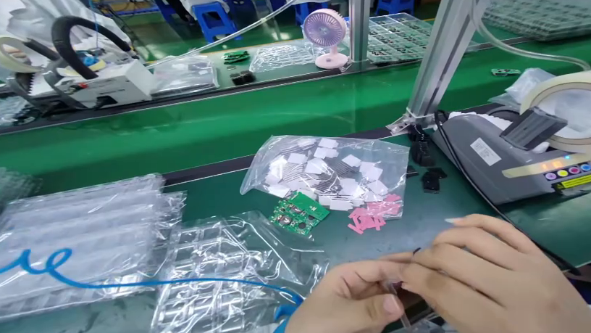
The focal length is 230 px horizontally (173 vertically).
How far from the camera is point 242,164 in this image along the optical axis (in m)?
0.545

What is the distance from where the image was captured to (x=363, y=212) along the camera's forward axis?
1.236 feet

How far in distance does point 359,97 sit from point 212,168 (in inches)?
22.23

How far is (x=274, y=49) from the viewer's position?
84.2 cm

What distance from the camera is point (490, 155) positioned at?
0.291 meters

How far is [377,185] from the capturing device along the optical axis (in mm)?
394

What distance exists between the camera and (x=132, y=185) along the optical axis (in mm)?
456

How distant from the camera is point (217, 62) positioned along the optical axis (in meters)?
0.822

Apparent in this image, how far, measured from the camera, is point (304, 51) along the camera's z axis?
2.542 ft

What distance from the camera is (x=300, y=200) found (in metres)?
0.406

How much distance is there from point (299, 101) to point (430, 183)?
628mm

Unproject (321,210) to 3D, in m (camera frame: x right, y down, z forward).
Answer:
(0.045, 0.095, 0.390)

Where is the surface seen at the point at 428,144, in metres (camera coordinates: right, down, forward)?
(0.265, -0.057, 0.418)

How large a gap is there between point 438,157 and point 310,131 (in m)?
0.828

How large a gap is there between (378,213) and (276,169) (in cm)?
20.6

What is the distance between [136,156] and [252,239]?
0.468 meters

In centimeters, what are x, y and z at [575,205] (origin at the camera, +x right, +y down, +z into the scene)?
(45.5, 9.0, 31.3)
